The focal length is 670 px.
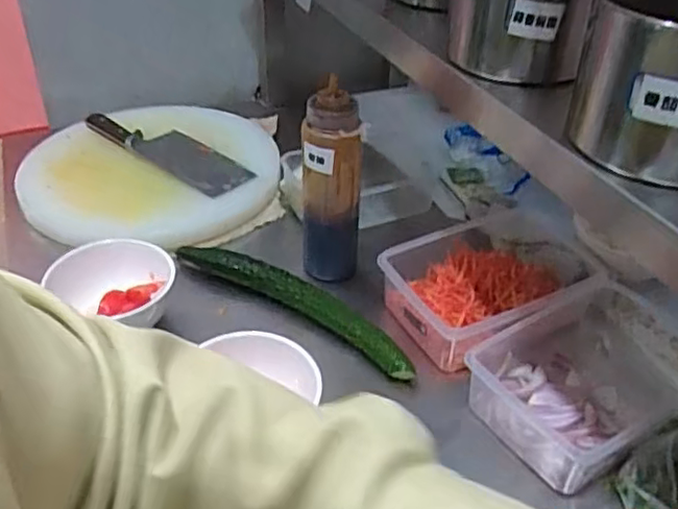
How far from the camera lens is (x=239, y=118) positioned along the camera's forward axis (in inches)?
43.86

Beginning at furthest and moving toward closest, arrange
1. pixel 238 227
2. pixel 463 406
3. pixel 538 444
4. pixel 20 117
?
pixel 20 117
pixel 238 227
pixel 463 406
pixel 538 444

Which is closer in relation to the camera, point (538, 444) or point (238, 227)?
point (538, 444)

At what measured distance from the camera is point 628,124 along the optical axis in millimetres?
457

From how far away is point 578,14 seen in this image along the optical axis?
1.714ft

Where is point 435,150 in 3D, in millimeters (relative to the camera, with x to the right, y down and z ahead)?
(156, -168, 1085)

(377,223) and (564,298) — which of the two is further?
(377,223)

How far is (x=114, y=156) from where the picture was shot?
1030mm

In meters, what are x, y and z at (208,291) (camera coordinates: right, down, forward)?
(-0.167, 0.047, 0.855)

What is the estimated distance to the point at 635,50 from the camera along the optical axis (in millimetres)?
439

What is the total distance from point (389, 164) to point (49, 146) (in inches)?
21.08

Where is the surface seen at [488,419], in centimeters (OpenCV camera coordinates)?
(14.9, 16.5, 66.7)

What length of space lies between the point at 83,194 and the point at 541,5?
27.67 inches

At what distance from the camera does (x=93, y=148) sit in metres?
1.038

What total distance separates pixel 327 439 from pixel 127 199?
0.766 meters

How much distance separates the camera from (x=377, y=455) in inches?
11.73

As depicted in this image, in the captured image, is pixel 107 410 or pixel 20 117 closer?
pixel 107 410

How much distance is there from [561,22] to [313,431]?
0.410 m

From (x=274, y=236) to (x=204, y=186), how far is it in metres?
0.129

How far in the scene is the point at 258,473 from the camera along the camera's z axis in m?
0.302

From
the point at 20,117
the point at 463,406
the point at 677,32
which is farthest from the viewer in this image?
the point at 20,117

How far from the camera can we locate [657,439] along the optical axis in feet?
1.999

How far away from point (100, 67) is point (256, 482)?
52.58 inches
